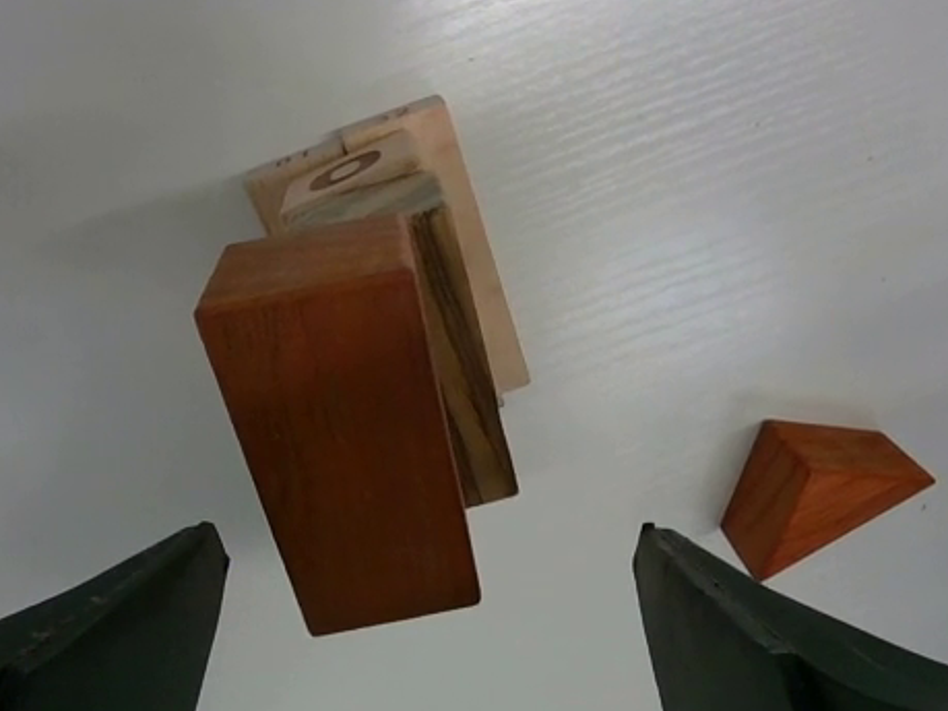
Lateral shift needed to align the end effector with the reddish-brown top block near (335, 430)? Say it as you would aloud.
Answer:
one centimetre to the left
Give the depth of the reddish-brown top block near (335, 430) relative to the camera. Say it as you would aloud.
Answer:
eleven centimetres
